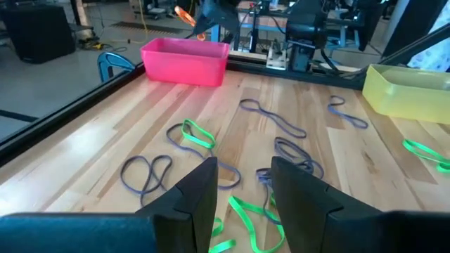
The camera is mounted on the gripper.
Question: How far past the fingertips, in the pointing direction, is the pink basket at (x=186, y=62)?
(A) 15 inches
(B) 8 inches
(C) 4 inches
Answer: A

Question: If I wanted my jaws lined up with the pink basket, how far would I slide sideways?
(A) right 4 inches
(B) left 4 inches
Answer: B

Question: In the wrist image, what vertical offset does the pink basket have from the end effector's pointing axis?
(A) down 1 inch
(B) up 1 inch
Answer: B

